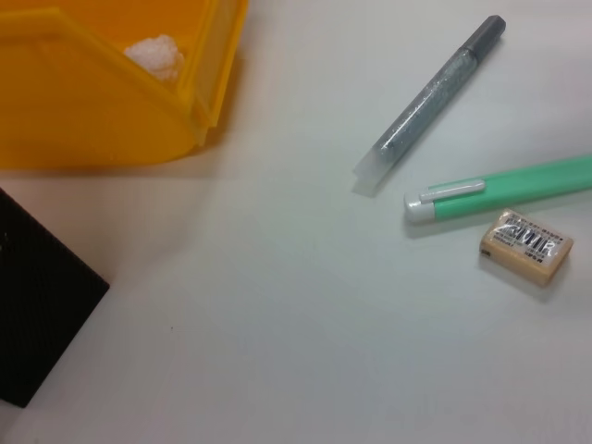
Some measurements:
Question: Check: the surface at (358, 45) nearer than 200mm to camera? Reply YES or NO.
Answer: NO

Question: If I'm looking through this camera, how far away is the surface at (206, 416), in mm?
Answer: 248mm

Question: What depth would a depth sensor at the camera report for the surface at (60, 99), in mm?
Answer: 286mm

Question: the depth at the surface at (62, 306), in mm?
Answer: 272mm

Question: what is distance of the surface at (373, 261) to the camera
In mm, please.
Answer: 271mm

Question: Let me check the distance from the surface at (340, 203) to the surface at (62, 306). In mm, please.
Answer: 146mm

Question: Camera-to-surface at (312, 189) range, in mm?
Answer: 303mm

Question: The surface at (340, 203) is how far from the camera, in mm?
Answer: 293mm

